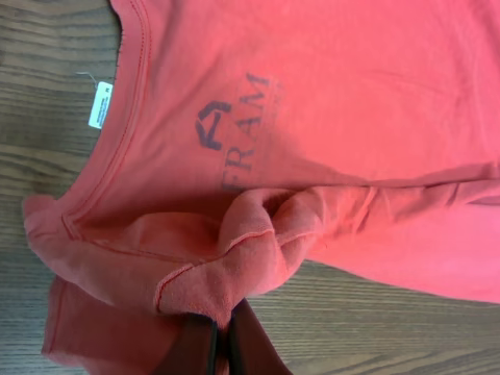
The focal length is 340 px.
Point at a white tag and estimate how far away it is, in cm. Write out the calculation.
Pixel: (103, 93)
Edge pixels: (95, 127), (106, 82)
Size in pixels = sqrt((106 - 95)^2 + (127 - 82)^2) = 46 px
True size ≈ 3.3 cm
Distance from the camera = focal length * true size / size in pixels = 340 * 3.3 / 46 = 24.4 cm
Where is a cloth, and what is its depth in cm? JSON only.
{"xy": [328, 135], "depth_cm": 29.5}
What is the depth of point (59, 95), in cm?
23.0
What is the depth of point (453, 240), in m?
0.348
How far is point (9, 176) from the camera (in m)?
0.225
